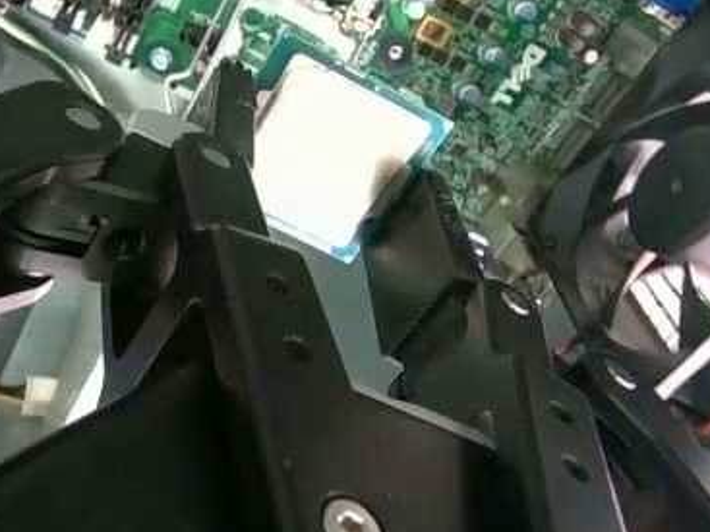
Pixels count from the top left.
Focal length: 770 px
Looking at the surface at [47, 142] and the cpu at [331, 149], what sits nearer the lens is the surface at [47, 142].
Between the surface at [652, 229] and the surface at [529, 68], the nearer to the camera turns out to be the surface at [652, 229].
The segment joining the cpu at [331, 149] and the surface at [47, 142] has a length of 6.5 cm.
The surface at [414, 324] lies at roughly 13.3 cm from the camera.
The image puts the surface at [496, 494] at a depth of 8.8 cm.
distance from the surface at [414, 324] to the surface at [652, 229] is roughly 11.3 cm
